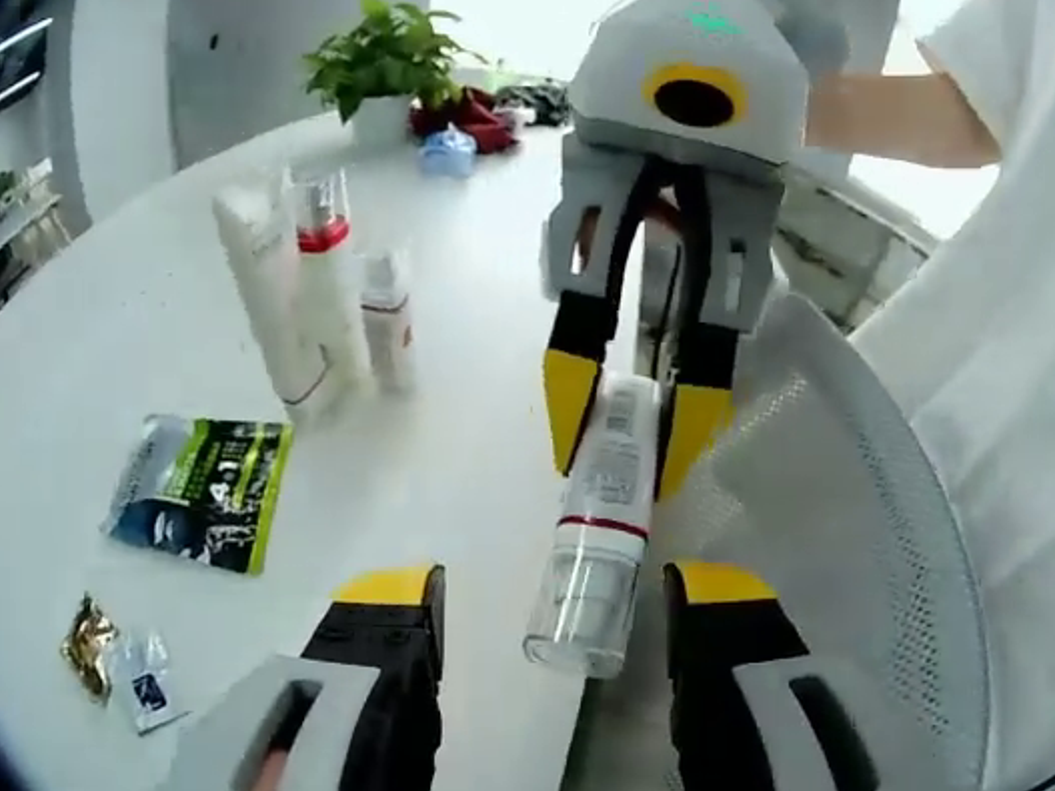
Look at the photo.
1. Before I do anything, I need to know how wide the small bottle at (583,615) is.
a. 4.1 cm
b. 2.7 cm
b
2. Taking depth into account, what's the distance between the potted plant at (395,59) and the small bottle at (583,615)?
a. 92.1 cm
b. 174.6 cm
c. 48.5 cm
a
3. Compare the depth of the small bottle at (583,615) and the potted plant at (395,59). Which is farther?
a. the potted plant
b. the small bottle
a
